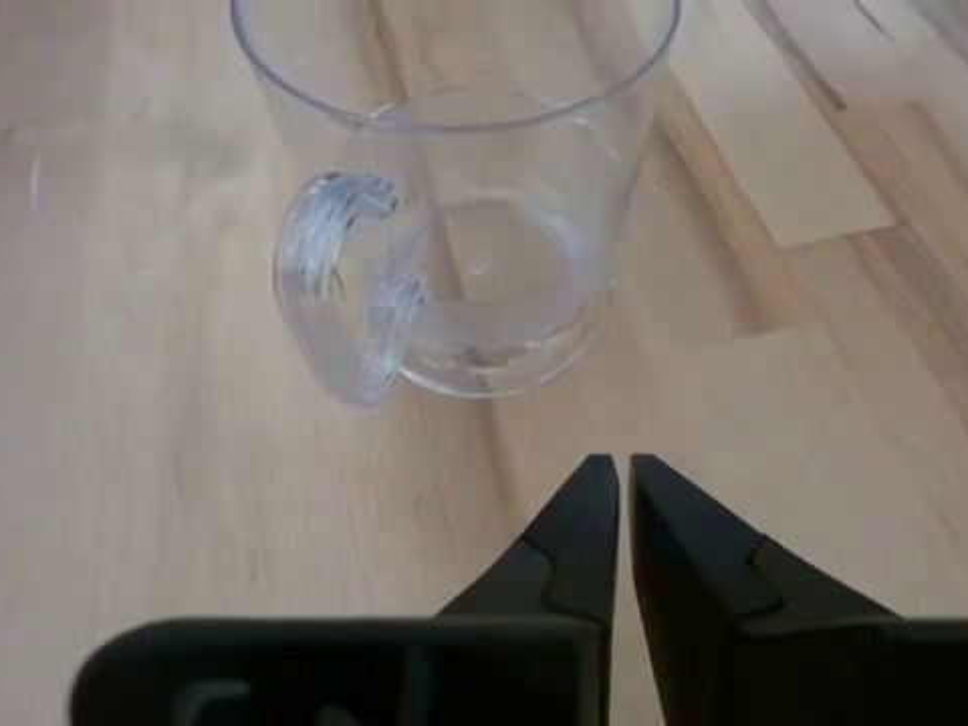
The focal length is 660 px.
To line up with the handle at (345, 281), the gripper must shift left.
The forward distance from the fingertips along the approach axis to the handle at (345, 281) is 3.1 inches.
